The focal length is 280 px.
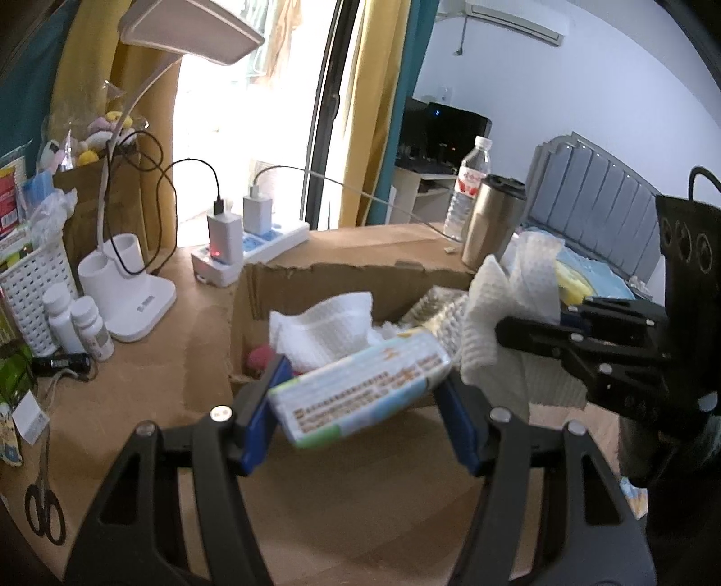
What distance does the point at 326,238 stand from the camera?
46.7cm

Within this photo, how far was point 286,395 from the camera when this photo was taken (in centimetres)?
8.1

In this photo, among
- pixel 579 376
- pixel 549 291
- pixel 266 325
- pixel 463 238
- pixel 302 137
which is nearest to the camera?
pixel 579 376

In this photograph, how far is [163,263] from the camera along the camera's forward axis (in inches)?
12.25

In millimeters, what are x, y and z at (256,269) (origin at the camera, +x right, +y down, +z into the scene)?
(-95, -20, 243)

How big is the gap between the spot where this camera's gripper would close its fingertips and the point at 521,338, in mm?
91

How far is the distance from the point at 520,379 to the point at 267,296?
0.23 metres

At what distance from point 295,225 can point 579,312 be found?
15.76 inches

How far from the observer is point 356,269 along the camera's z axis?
0.27m

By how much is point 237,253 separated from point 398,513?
1.034ft

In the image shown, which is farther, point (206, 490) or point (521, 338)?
point (521, 338)

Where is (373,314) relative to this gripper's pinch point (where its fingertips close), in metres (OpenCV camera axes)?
(0.016, -0.010, 0.174)

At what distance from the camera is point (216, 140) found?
4.560ft

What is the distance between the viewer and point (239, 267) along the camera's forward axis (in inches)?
12.81

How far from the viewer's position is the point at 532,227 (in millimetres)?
1758

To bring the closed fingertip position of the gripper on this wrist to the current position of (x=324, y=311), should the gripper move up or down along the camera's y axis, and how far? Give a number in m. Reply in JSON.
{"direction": "up", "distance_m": 0.021}

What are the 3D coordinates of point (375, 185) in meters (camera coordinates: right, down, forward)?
(0.067, -0.433, 1.075)

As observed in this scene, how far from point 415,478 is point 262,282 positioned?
0.711 feet

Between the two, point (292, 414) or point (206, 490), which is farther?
point (292, 414)

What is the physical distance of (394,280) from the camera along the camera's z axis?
0.29 metres

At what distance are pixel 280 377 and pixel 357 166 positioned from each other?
99.1cm

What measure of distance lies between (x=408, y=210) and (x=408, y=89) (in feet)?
2.65

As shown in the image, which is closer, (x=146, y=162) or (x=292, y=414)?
(x=292, y=414)

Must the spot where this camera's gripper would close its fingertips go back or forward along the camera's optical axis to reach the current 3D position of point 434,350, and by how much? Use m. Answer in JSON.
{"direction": "back", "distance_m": 0.031}

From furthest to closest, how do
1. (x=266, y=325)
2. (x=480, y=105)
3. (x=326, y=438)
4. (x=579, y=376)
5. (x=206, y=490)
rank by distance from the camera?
(x=480, y=105)
(x=266, y=325)
(x=579, y=376)
(x=326, y=438)
(x=206, y=490)

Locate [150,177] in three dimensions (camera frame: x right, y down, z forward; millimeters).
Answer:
(-340, -187, 328)

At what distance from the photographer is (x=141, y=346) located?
0.21m
